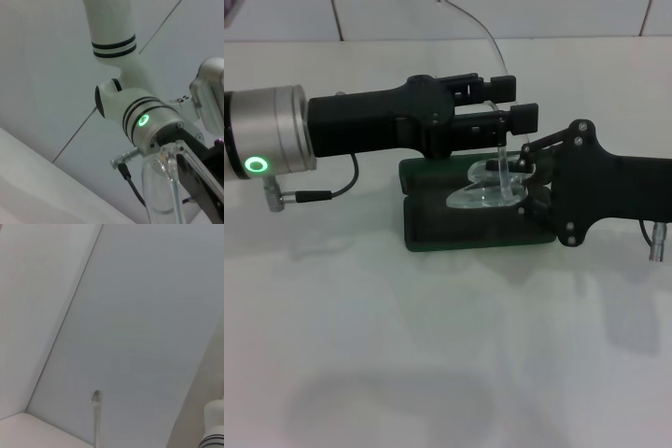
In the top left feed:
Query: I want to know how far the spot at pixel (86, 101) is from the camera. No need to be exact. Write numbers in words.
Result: twenty-nine inches
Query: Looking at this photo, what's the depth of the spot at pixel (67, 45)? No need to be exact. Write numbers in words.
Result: twenty-eight inches
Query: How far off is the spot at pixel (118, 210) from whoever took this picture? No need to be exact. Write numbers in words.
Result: thirty-two inches
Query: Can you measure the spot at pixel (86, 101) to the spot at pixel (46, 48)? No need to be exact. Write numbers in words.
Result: six inches
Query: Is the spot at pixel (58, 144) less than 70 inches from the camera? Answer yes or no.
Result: yes
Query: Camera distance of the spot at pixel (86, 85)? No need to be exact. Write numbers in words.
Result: twenty-nine inches
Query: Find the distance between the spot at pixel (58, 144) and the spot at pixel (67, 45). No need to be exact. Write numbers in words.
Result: nine inches
